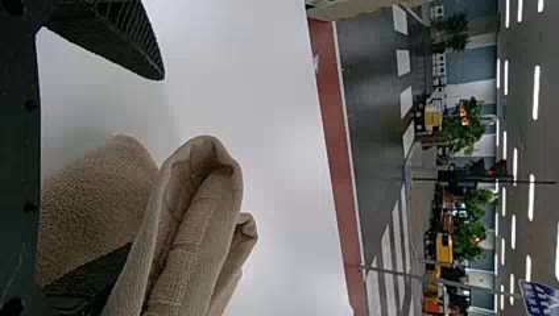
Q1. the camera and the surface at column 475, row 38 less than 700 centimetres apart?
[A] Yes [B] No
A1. B

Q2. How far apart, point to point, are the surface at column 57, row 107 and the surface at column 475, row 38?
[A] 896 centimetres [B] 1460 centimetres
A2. B

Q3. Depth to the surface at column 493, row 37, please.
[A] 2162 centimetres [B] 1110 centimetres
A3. B

